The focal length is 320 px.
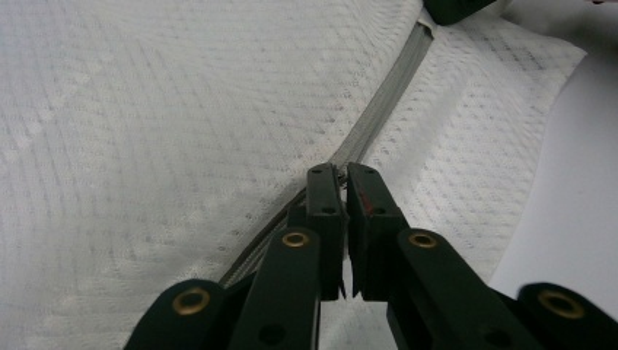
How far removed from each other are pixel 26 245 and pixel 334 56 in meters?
0.15

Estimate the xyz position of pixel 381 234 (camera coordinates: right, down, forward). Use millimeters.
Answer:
(17, 14, 75)

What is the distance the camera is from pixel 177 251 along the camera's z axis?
0.11 meters

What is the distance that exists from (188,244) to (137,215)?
0.107 feet

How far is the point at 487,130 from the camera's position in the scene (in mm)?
165

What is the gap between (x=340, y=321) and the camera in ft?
0.37

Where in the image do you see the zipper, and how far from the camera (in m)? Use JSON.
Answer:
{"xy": [378, 110], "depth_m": 0.159}

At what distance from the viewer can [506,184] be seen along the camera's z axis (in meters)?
0.16

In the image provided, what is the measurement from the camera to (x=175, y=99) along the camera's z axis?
15.2 cm

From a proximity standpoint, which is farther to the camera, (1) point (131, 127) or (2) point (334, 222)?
(1) point (131, 127)

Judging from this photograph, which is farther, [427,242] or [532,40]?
[532,40]

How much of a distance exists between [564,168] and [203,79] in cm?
19.7

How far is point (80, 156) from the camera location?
0.443 feet

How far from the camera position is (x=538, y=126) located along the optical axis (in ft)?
0.56

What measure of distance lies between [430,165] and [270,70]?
0.10 m

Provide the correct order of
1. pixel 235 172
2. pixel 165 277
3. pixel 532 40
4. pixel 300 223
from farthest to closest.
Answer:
pixel 532 40 → pixel 235 172 → pixel 165 277 → pixel 300 223

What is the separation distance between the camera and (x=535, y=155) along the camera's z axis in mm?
165

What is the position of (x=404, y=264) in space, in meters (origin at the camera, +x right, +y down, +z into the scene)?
(0.019, 0.018, 0.064)
